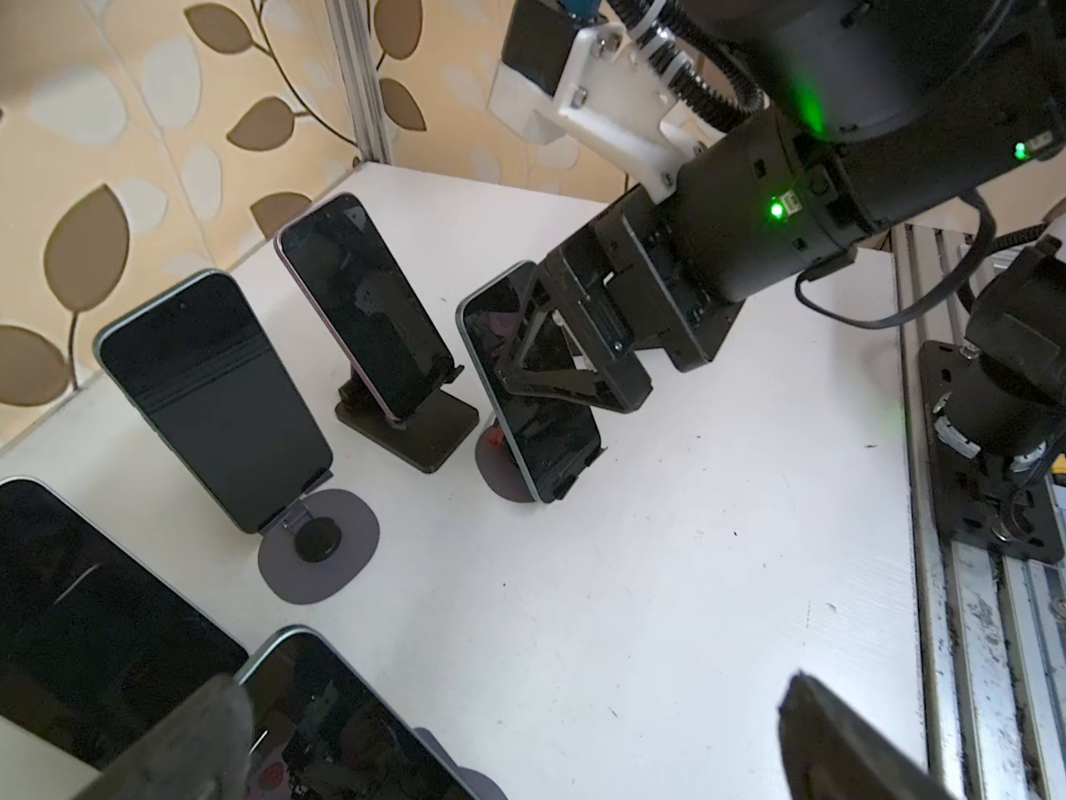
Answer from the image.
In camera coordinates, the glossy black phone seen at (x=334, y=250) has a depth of 365 mm.
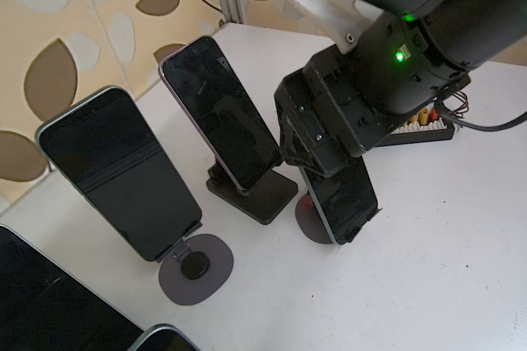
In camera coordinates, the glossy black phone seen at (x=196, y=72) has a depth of 333 mm.
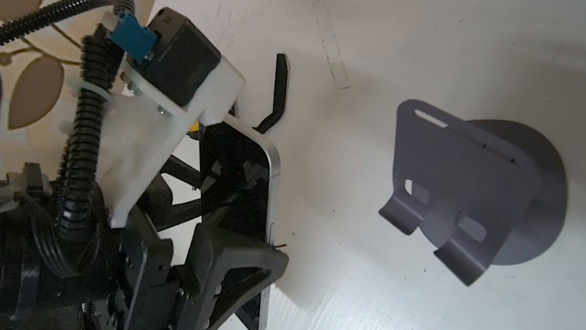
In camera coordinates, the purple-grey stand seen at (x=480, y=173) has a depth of 150 mm.
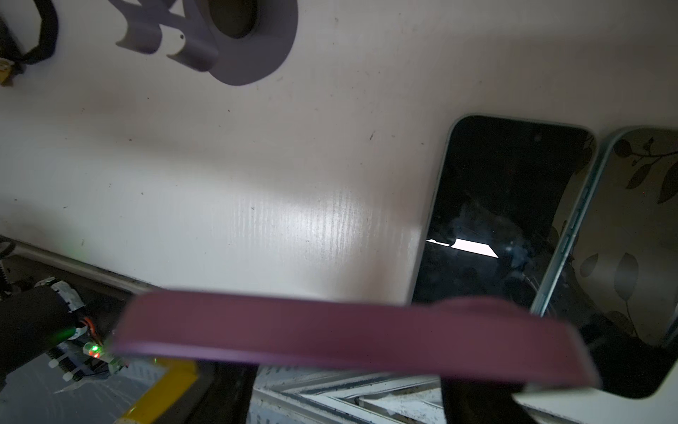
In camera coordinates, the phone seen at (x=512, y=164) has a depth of 131 mm.
